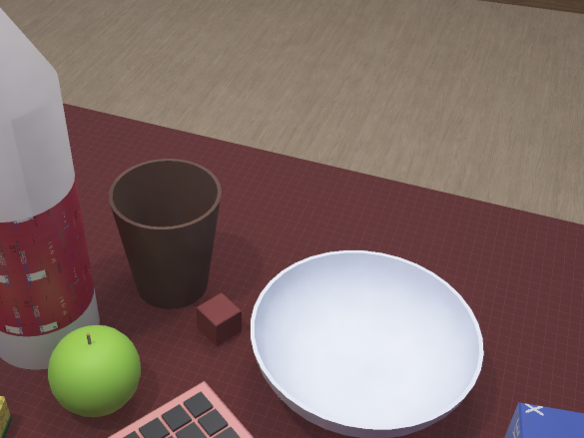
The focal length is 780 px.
- Quick check: how far is the bottle seen at (6, 171) from the spot at pixel (160, 213)? In inches, please.
- Approximately 8.1 in.
- Of the two, the bowl seen at (365, 343) and the bottle seen at (6, 171), which one is farther back?
- The bowl.
- What's the distance to the spot at pixel (325, 336) from the camera position? In inches, please.
- Approximately 25.4 in.
- Guess how far the spot at pixel (316, 419) is from the lens. In inches, please.
- Approximately 21.0 in.
- What depth would a depth sensor at the camera report for the cube seen at (219, 319)? In inches, please.
- Approximately 24.6 in.
- Depth-wise, which is further back, the spot at pixel (14, 252) or the spot at pixel (160, 213)?
- The spot at pixel (160, 213).
- Where along the depth axis is the spot at pixel (429, 272), counting from the camera? In inches, please.
- Approximately 25.1 in.
- what is the distance from camera to the spot at pixel (408, 23) minus the distance to the cup seen at (167, 250)
In inches, please.
- Approximately 73.1 in.
